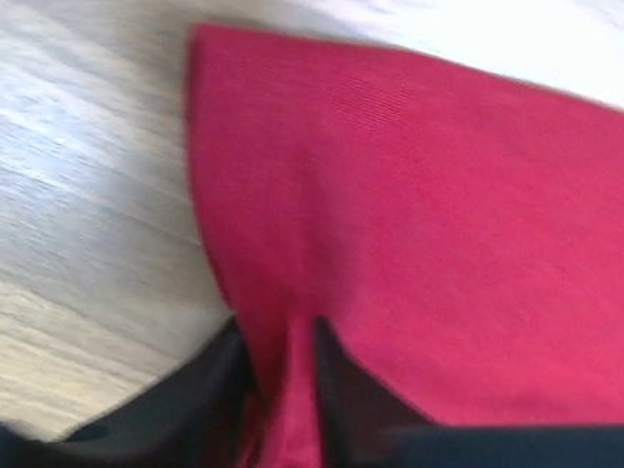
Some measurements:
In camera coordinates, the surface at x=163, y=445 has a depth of 64 mm.
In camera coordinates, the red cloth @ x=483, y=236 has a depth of 159 mm.
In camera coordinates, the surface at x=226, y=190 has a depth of 139 mm.
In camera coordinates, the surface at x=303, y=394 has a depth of 163 mm.
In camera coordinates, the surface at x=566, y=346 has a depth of 181 mm.
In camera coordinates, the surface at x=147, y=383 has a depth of 164 mm.
